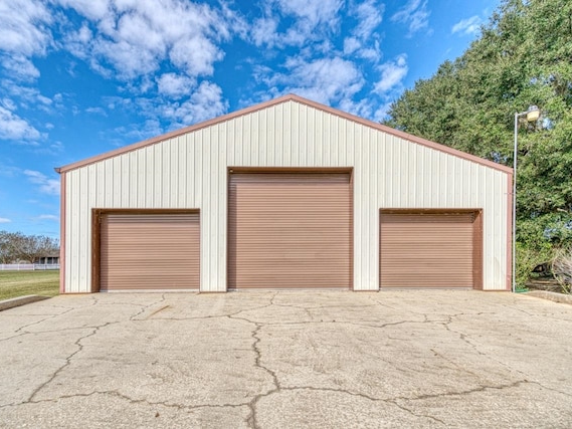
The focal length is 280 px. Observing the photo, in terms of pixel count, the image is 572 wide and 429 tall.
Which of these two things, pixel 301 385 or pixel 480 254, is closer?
pixel 301 385

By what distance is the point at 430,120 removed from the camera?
1993cm

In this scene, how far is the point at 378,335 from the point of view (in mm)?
4335

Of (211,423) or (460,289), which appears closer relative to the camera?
(211,423)

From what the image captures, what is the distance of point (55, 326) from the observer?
469cm

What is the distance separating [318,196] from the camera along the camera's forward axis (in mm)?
8508

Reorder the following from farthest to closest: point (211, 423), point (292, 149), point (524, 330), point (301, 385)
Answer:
point (292, 149), point (524, 330), point (301, 385), point (211, 423)

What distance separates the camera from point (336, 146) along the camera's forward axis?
328 inches

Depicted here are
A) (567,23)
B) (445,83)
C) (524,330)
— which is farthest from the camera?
(445,83)

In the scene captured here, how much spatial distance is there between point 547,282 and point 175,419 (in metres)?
13.7

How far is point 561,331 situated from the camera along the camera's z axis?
4.78 m

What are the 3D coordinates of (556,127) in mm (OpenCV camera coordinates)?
(9663, -3145, 10518)

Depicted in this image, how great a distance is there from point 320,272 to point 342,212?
1.91 meters

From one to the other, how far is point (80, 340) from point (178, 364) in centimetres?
192

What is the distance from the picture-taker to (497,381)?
295cm

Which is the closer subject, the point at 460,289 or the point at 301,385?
the point at 301,385

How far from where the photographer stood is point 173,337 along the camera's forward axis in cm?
415

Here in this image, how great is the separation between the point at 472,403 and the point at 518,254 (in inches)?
357

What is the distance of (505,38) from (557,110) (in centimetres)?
492

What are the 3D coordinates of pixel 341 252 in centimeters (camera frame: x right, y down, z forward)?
(162, 112, 842)

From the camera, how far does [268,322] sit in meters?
4.98

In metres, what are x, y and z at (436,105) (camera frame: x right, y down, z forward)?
(10.25, -7.43, 19.70)

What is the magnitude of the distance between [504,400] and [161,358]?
3.54 metres
